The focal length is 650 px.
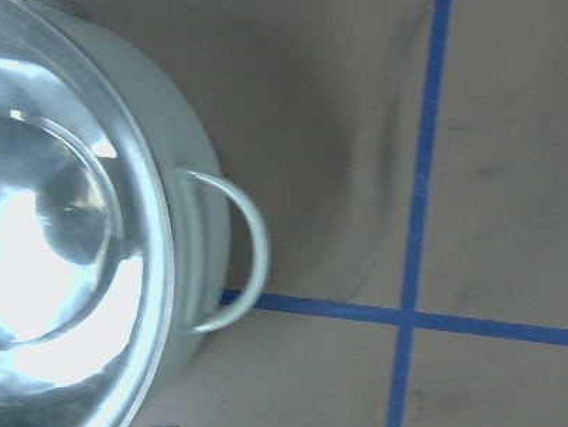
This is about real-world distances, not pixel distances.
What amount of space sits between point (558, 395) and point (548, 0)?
0.798 feet

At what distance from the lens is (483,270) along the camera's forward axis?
0.398 m

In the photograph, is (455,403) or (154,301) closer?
(154,301)

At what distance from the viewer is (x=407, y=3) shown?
1.265 feet

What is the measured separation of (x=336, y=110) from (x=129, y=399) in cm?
20.3

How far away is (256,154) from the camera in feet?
1.319

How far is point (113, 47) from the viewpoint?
1.039ft

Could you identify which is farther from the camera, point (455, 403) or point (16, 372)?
point (455, 403)

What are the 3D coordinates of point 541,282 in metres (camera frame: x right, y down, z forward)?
(0.159, 0.043, 0.395)

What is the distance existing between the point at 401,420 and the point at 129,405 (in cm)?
19.1

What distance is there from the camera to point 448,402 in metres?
0.408

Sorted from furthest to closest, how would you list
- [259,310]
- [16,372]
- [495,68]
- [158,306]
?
1. [259,310]
2. [495,68]
3. [16,372]
4. [158,306]

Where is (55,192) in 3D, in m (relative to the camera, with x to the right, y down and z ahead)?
(-0.122, -0.011, 0.360)

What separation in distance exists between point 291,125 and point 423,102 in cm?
8.1

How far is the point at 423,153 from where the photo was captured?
1.291ft

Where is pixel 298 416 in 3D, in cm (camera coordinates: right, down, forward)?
(1.0, 12.8, 41.7)

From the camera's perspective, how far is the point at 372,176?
0.398 meters

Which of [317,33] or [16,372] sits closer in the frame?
[16,372]

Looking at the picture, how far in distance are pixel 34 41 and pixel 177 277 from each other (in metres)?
0.118

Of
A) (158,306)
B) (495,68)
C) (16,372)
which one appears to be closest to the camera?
(158,306)

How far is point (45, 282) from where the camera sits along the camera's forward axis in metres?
0.365

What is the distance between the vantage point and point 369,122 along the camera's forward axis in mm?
394

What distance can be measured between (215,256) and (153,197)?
0.073 meters
